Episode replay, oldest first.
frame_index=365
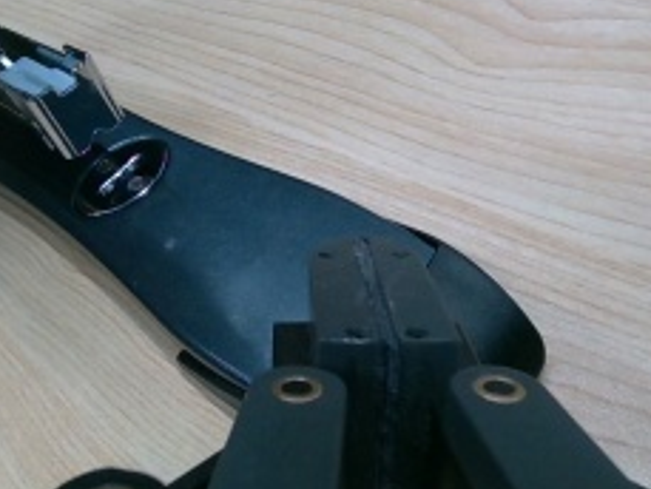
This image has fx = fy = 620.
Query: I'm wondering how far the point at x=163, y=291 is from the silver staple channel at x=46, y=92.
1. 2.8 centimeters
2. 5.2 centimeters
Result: 2
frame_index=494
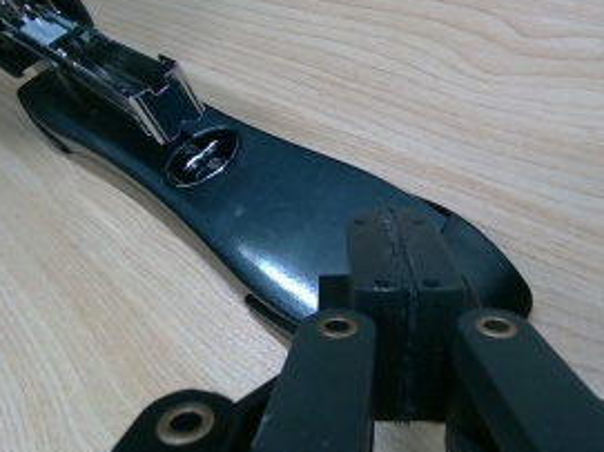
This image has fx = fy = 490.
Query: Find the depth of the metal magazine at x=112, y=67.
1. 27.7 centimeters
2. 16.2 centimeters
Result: 2
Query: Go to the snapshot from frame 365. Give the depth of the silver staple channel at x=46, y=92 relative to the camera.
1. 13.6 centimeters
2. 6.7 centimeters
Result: 1
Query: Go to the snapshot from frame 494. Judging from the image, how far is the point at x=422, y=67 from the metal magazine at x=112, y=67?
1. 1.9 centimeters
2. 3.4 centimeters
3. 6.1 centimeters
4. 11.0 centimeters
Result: 4
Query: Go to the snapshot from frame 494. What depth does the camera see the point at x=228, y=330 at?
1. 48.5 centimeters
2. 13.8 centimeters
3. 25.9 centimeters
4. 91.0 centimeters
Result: 2
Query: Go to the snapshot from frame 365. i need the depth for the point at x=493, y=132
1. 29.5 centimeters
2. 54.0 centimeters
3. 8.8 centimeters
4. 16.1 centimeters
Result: 4
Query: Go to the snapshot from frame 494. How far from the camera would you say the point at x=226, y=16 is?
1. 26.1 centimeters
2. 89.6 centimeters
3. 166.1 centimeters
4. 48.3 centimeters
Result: 1
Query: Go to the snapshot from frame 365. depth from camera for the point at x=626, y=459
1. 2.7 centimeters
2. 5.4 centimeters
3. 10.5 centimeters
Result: 3
